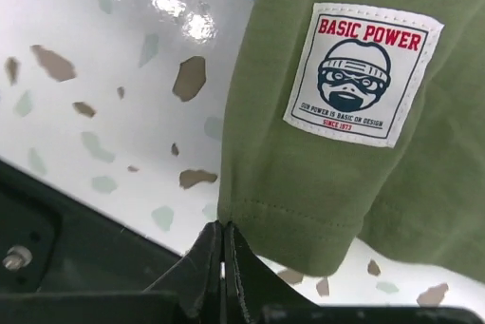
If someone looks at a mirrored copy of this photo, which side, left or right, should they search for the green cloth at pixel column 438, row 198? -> left
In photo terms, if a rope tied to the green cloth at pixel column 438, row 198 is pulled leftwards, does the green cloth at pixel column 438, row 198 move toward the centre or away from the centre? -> toward the centre
